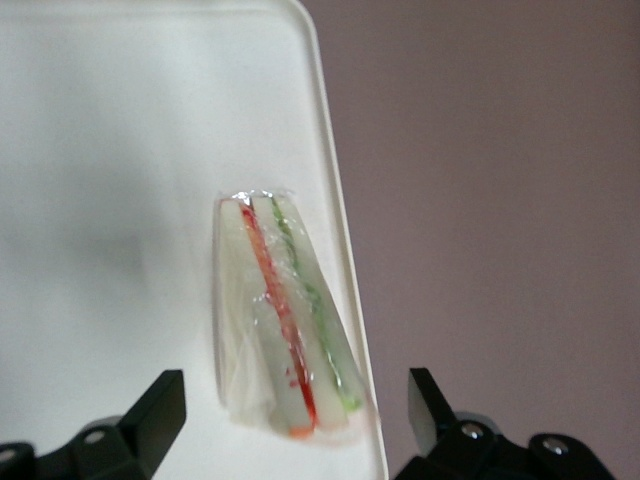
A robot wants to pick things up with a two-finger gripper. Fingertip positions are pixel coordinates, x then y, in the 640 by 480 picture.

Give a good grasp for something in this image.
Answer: [[234, 375], [370, 322]]

